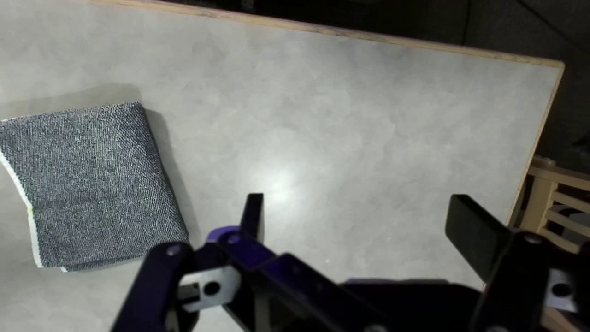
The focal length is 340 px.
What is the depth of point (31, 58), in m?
0.455
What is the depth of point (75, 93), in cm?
47.9
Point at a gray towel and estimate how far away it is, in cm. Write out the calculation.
Pixel: (80, 158)
Opposite edges: (64, 111), (116, 262)
Apparent size = √((116 - 64)² + (262 - 111)²) = 160 px
True size ≈ 24.4 cm
Distance = focal length × true size / apparent size = 340 × 24.4 / 160 = 51.9 cm
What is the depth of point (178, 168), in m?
0.539
